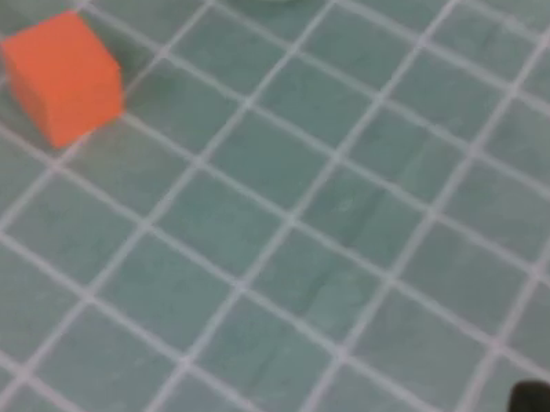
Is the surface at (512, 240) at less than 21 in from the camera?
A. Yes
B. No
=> A. Yes
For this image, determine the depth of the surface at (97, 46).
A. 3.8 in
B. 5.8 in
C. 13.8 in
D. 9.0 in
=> C. 13.8 in
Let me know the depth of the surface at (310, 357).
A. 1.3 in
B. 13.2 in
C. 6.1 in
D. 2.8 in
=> B. 13.2 in
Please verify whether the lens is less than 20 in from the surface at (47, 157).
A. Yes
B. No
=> A. Yes
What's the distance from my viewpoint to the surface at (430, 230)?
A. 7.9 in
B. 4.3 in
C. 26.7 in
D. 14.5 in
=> D. 14.5 in
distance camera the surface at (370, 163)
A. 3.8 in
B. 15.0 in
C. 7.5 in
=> B. 15.0 in
